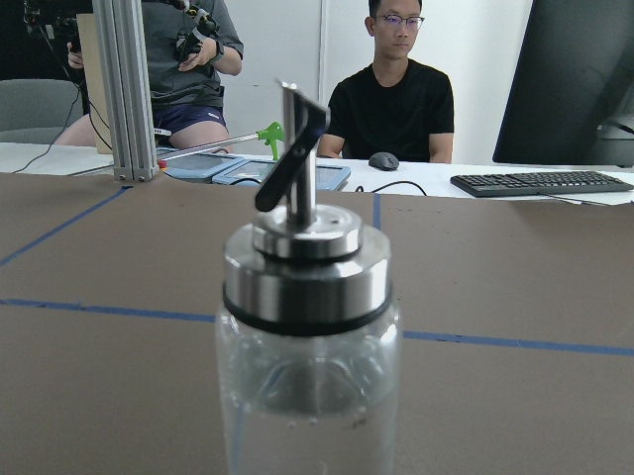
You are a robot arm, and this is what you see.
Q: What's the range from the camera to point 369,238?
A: ~13.8cm.
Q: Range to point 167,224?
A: ~60.6cm.
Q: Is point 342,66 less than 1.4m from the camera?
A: Nope.
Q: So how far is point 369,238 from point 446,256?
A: ~41.6cm.
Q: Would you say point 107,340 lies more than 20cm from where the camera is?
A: Yep.
